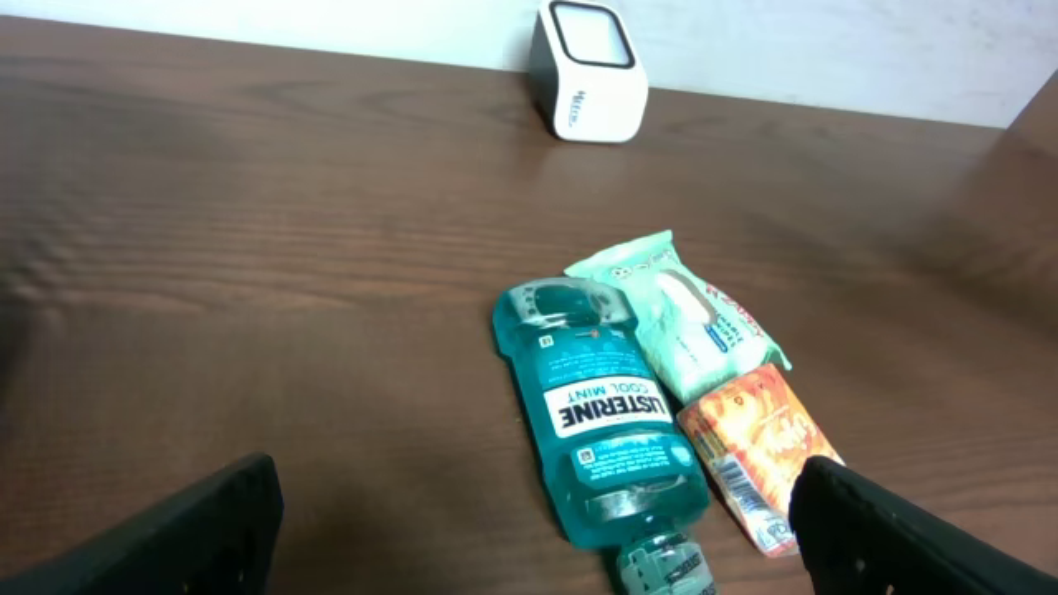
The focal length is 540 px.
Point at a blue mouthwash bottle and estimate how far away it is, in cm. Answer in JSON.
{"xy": [622, 471], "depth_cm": 21.1}
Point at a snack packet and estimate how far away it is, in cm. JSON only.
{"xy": [754, 435], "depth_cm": 23.7}
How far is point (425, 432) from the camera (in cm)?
24.9
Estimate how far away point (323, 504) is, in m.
0.21
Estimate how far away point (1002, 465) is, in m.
0.31
